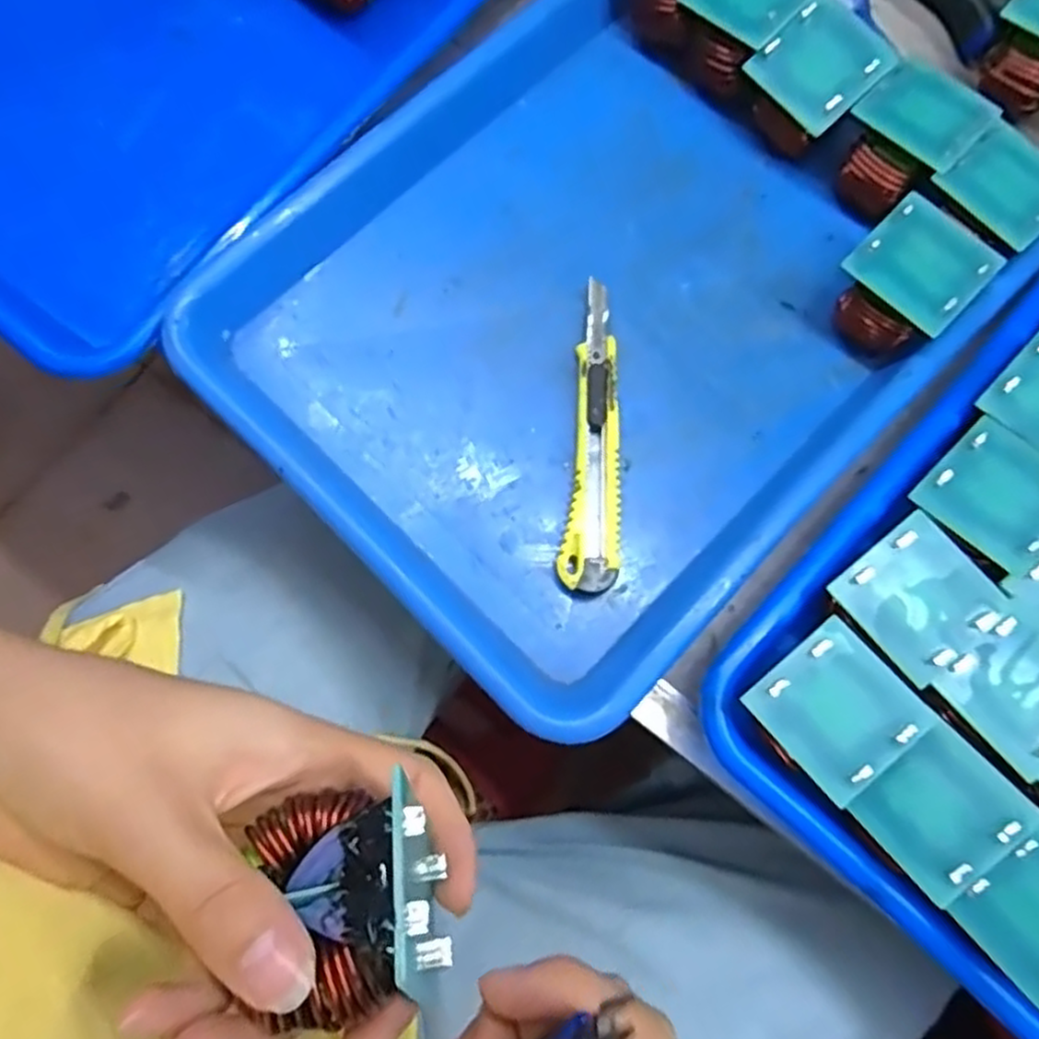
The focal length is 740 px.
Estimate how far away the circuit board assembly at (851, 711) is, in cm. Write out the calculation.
Opposite edges: (788, 655), (890, 766)
Actual size across the line of sight ~ 5.1 cm
Size in the image = sqrt((890 - 788)**2 + (766 - 655)**2) = 151 px
Distance from the camera = focal length * actual size / size in the image = 740 * 5.1 / 151 = 25.0 cm
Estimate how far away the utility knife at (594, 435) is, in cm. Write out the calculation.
Opposite edges: (589, 278), (589, 595)
Actual size across the line of sight ~ 13.7 cm
Size in the image = 595 - 278 = 317 px
Distance from the camera = focal length * actual size / size in the image = 740 * 13.7 / 317 = 32.0 cm
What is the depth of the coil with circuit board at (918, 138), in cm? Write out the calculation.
Opposite edges: (959, 81), (841, 199)
Actual size across the line of sight ~ 7.4 cm
Size in the image = sqrt((959 - 841)**2 + (199 - 81)**2) = 167 px
Distance from the camera = focal length * actual size / size in the image = 740 * 7.4 / 167 = 32.8 cm
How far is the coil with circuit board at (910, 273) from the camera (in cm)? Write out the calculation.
Opposite edges: (846, 341), (963, 225)
Actual size across the line of sight ~ 7.1 cm
Size in the image = sqrt((963 - 846)**2 + (341 - 225)**2) = 165 px
Distance from the camera = focal length * actual size / size in the image = 740 * 7.1 / 165 = 31.8 cm
